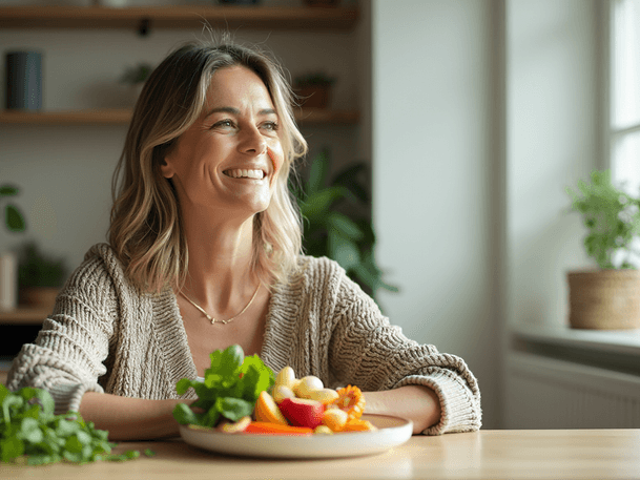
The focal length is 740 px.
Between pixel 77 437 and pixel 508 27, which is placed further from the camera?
pixel 508 27

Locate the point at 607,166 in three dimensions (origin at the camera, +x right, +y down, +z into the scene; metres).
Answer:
(1.16, -0.30, 3.04)

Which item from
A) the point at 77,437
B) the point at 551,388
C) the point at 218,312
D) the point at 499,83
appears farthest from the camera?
the point at 499,83

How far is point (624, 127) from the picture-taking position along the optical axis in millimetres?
2965

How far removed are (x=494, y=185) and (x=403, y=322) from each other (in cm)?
71

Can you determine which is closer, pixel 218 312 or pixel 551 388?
pixel 218 312

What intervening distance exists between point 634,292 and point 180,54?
1.80 m

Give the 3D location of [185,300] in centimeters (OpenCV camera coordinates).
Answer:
(-30, 14, 165)

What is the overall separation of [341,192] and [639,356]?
4.24 feet

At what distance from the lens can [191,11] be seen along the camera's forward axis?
3.37 meters

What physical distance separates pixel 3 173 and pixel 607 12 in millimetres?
2817

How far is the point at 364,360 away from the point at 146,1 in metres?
2.70

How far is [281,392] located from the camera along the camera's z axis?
3.15 ft

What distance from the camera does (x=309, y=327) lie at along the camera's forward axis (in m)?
1.59

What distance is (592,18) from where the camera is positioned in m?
3.10

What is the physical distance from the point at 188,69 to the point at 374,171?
1696 millimetres

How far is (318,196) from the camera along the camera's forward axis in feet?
9.98

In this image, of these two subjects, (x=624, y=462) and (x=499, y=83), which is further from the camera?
(x=499, y=83)

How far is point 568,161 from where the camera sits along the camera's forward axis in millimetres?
3092

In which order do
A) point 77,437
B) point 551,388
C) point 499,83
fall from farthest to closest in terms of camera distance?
point 499,83 → point 551,388 → point 77,437

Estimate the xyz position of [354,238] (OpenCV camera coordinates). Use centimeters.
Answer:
(14, 0, 309)

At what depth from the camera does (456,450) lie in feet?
3.32

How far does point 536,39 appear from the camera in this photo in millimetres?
3076
